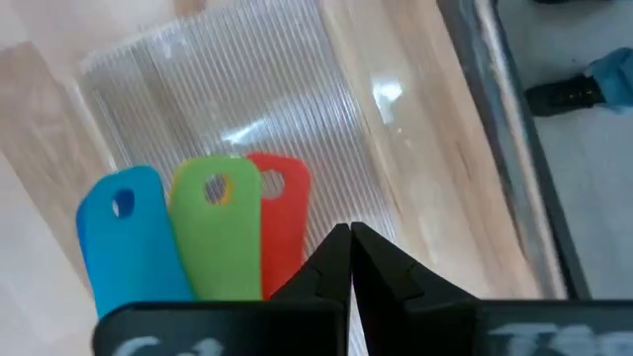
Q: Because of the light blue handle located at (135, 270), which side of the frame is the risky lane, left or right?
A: Left
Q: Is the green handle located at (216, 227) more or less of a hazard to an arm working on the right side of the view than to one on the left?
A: Less
